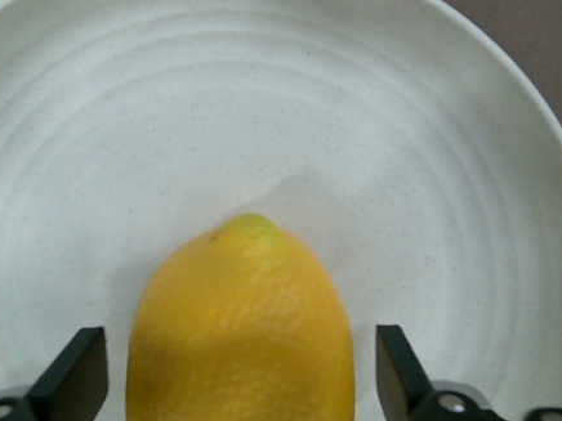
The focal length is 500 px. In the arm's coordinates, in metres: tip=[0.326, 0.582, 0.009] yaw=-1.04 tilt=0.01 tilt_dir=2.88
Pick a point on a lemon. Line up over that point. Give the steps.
Lemon: pixel (240, 354)
Spot straight below the gripper: (241, 337)
Gap right in the image ≈ 0.003 m
Gap up in the image ≈ 0.017 m, ignoring height (the point only appears below the landing spot because of the viewpoint)
Image right, in the arm's axes = (cos(yaw), sin(yaw)) = (cos(-1.04), sin(-1.04)) = (0.506, -0.862)
Image up, in the arm's axes = (-sin(yaw), cos(yaw)) = (0.862, 0.506)
Move = gap right × image right + gap up × image up = 0.003 × (0.506, -0.862) + 0.017 × (0.862, 0.506) = (0.016, 0.006) m
Target = tip + move = (0.326, 0.582) + (0.016, 0.006) = (0.342, 0.588) m
Length of the move = √(0.016² + 0.006²) = 0.017 m
Lined up to begin with (within 0.02 m)? 0.017 < 0.02, so yes
